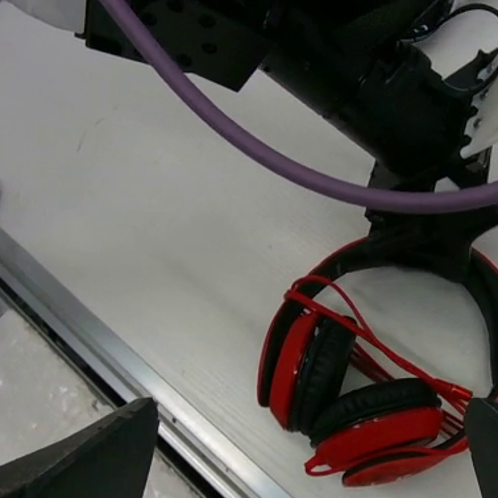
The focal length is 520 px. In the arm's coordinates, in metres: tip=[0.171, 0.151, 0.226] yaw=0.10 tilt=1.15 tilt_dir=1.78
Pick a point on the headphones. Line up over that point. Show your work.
Headphones: at (376, 394)
Going straight down, the gripper lands at: (381, 438)
Offset right in the picture ≈ -0.002 m
Offset up in the picture ≈ 0.025 m
Picture right, in the arm's axes = (cos(yaw), sin(yaw)) = (cos(0.10), sin(0.10)) = (0.995, 0.100)
Picture up, in the arm's axes = (-sin(yaw), cos(yaw)) = (-0.100, 0.995)
Move = offset right × picture right + offset up × picture up = -0.002 × (0.995, 0.100) + 0.025 × (-0.100, 0.995) = (-0.004, 0.025) m
Goal = tip + move = (0.171, 0.151) + (-0.004, 0.025) = (0.167, 0.176) m
Length of the move = √((-0.004)² + 0.025²) = 0.025 m
Lined up before the move (within 0.02 m)? 0.025 ≥ 0.02, so no
